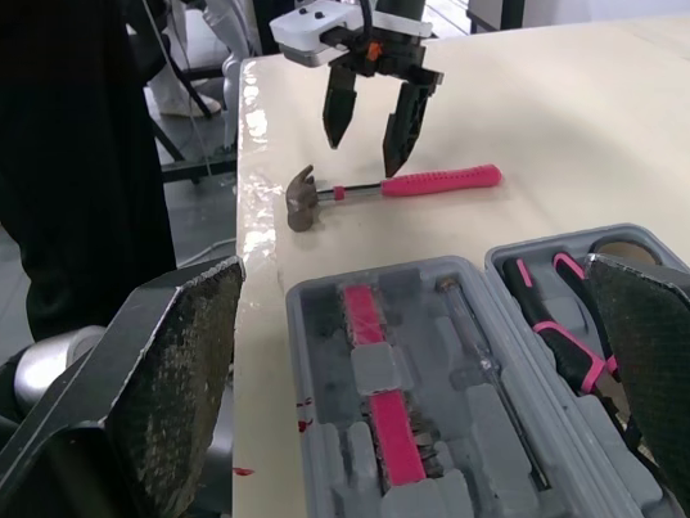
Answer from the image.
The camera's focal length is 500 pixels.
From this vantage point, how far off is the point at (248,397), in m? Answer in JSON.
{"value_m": 0.282}
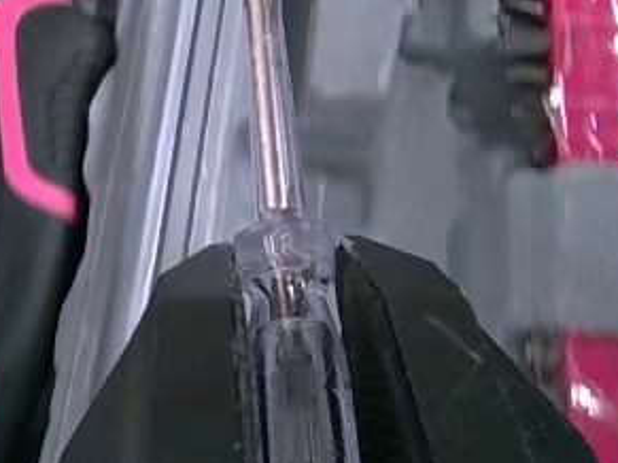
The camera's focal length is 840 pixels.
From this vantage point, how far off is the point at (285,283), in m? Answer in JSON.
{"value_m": 0.089}
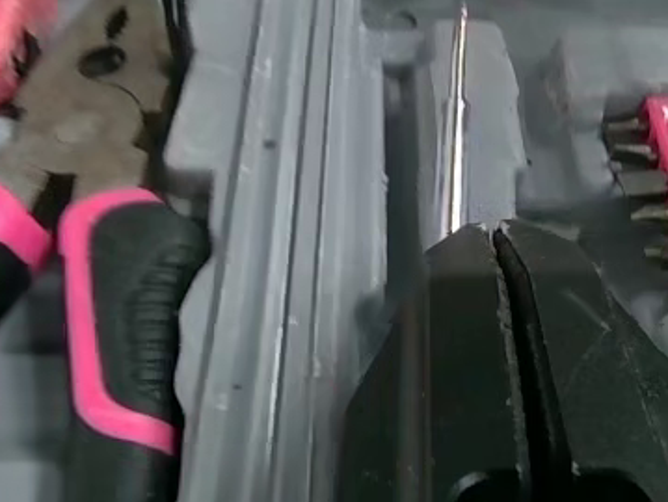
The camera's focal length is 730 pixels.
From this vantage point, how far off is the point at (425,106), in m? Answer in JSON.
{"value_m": 0.136}
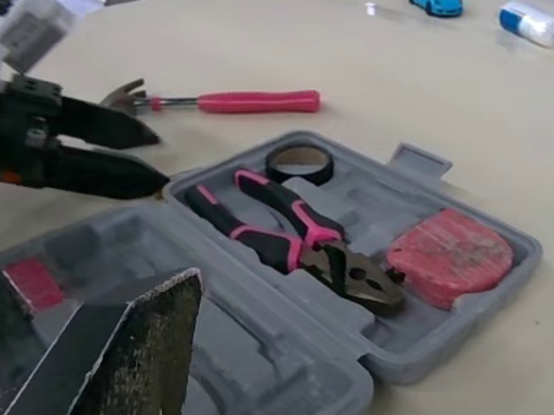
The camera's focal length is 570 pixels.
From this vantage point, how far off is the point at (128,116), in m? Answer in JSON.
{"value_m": 0.420}
